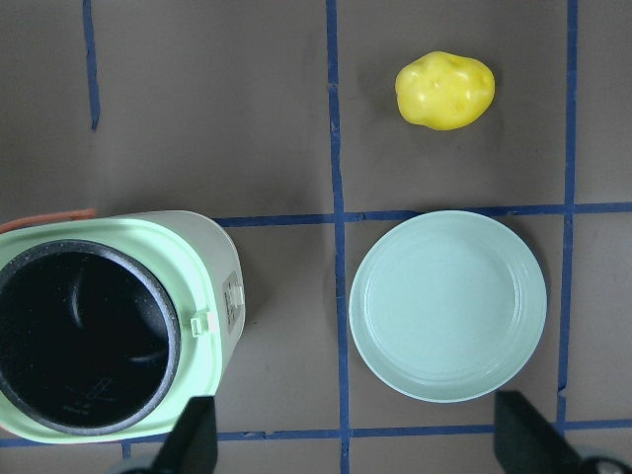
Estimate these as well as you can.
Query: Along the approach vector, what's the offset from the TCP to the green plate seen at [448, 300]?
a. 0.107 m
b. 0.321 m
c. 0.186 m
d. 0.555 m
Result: b
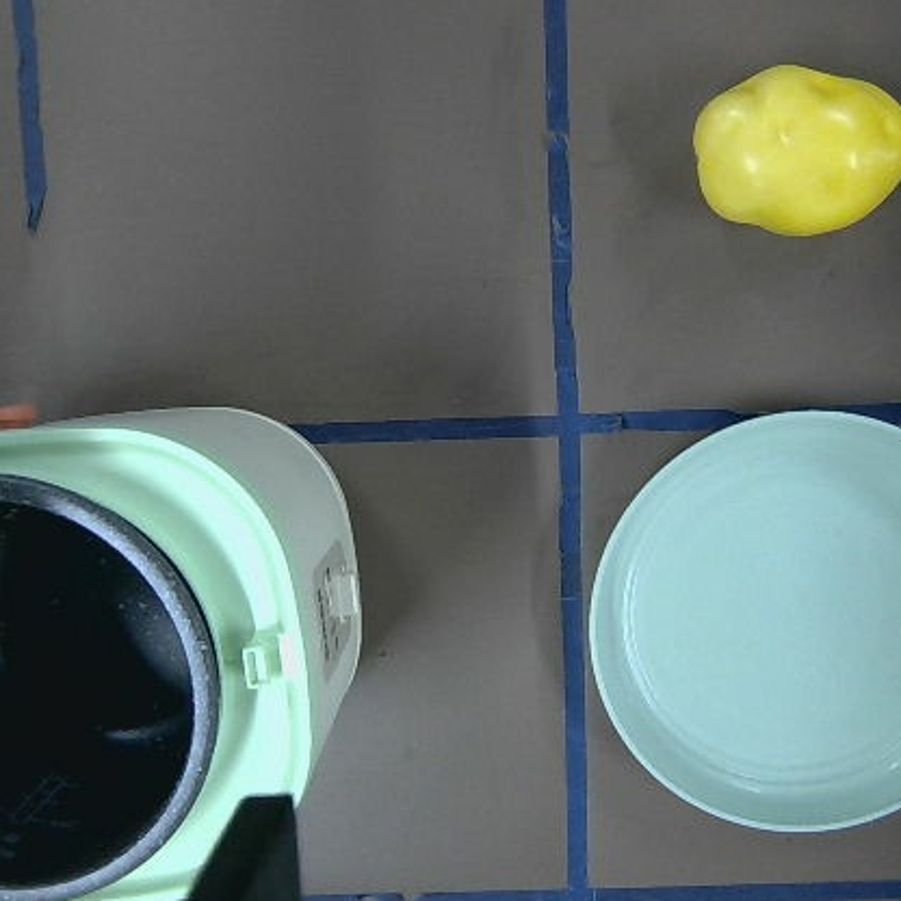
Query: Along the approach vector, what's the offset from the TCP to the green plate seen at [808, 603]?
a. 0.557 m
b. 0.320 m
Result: b
